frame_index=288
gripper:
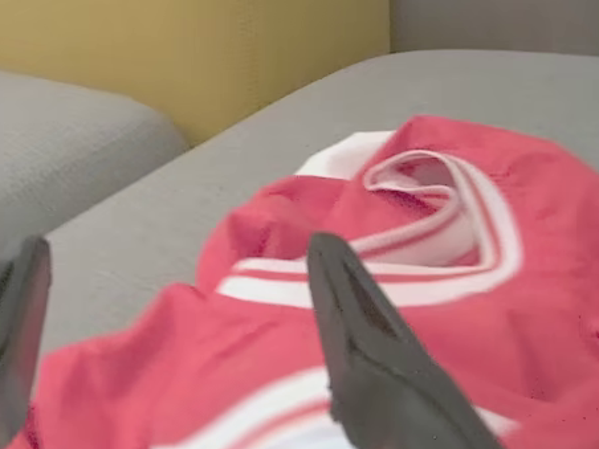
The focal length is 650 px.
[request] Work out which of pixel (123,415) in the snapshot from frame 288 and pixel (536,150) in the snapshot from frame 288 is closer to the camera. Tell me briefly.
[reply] That's pixel (123,415) in the snapshot from frame 288.
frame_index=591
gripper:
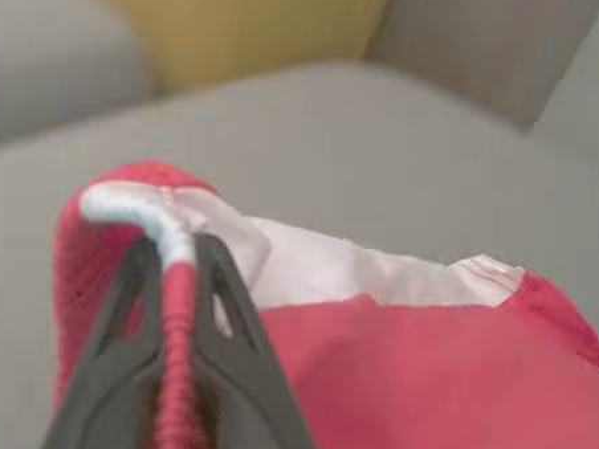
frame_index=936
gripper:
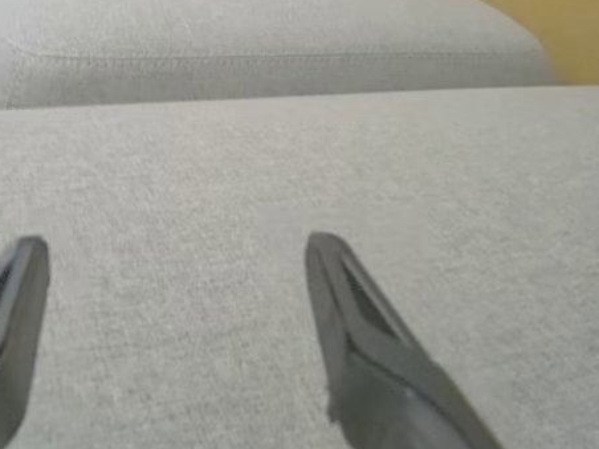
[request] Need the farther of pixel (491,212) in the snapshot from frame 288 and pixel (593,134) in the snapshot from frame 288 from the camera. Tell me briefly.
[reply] Pixel (593,134) in the snapshot from frame 288 is the more distant one.
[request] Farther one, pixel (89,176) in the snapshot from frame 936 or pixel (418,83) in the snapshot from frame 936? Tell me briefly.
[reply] I'd go with pixel (418,83) in the snapshot from frame 936.
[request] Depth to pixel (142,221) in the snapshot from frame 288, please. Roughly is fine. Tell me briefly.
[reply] The camera is 40 cm from pixel (142,221) in the snapshot from frame 288.
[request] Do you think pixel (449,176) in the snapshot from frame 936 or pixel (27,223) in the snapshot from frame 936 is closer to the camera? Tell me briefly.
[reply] Pixel (27,223) in the snapshot from frame 936 is in front.
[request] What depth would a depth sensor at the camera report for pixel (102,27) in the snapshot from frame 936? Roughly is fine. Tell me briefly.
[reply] Approximately 50 cm.
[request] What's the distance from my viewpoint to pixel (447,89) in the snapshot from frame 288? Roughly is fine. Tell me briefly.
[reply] About 54 cm.
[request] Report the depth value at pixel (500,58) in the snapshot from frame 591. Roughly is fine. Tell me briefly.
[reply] The camera is 86 cm from pixel (500,58) in the snapshot from frame 591.
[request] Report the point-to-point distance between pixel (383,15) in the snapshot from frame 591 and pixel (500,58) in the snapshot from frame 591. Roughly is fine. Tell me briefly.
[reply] 17 cm
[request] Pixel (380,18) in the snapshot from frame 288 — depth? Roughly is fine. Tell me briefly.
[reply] I'd estimate 86 cm.
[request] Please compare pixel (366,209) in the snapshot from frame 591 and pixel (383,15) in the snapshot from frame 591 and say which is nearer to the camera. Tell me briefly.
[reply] Pretty sure it's pixel (366,209) in the snapshot from frame 591.
